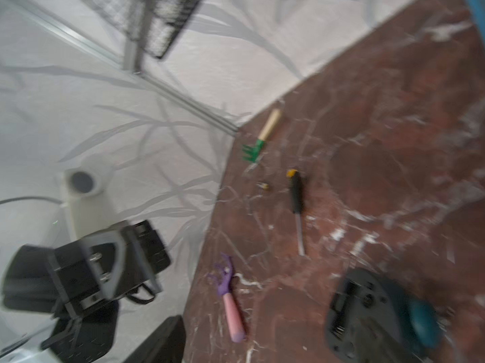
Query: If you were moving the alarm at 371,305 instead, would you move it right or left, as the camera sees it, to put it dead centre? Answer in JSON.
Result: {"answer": "left"}
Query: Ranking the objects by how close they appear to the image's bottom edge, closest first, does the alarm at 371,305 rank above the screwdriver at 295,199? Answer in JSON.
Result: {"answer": "yes"}
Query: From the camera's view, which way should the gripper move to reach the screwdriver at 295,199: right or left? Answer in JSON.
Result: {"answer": "right"}
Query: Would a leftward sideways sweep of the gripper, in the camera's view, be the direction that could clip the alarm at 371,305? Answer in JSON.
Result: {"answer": "no"}
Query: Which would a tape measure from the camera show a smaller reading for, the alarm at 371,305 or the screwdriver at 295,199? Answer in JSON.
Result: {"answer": "the alarm"}
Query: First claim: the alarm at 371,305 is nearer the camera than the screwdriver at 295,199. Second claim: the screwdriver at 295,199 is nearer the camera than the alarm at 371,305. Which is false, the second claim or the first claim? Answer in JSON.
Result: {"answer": "the second claim"}
